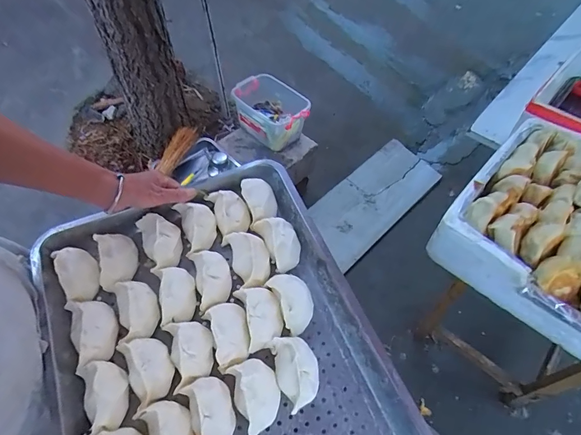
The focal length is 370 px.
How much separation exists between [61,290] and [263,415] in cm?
32.8

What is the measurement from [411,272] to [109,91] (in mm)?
1476

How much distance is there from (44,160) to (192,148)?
0.923 metres

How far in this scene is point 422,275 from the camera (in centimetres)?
141.8

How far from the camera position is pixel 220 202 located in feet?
1.904

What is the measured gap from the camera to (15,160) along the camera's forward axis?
42.4cm

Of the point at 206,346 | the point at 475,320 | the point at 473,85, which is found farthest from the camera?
the point at 473,85

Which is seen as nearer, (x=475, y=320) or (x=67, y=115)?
(x=475, y=320)

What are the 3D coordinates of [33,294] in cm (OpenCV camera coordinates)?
(-33.2, 10.0, 47.6)

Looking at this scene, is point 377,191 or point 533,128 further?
point 377,191

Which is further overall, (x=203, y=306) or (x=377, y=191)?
(x=377, y=191)

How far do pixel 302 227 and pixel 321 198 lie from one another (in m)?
1.034

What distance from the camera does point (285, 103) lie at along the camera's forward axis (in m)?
1.445

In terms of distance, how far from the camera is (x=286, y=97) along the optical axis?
4.701 feet

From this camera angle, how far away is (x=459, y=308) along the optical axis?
52.26 inches

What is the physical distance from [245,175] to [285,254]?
0.505ft

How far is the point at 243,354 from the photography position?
48.8cm

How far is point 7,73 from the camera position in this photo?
1.659 m

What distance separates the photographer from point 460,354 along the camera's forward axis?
3.997 ft

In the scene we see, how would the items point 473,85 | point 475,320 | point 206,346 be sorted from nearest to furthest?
point 206,346 → point 475,320 → point 473,85

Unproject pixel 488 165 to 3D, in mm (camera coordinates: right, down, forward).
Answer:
(394, -103, 731)

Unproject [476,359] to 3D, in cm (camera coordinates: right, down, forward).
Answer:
(58.6, 44.5, 115.3)

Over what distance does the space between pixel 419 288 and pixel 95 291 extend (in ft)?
3.869
